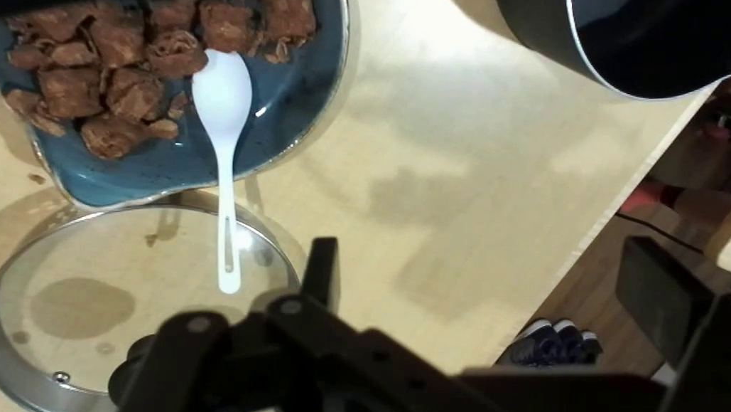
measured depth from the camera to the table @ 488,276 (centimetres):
50
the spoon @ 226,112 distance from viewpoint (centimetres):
32
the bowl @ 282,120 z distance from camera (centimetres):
33
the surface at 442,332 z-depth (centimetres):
53
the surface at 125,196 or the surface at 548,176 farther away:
surface at 548,176
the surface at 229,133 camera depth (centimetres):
32
